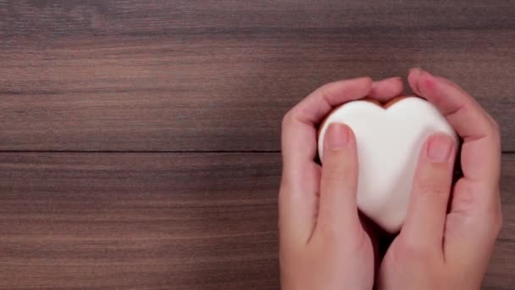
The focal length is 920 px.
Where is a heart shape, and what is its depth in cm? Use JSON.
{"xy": [388, 151], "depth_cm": 48.5}
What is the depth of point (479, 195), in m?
0.479
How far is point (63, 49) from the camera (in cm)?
57.2
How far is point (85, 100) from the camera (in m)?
0.571
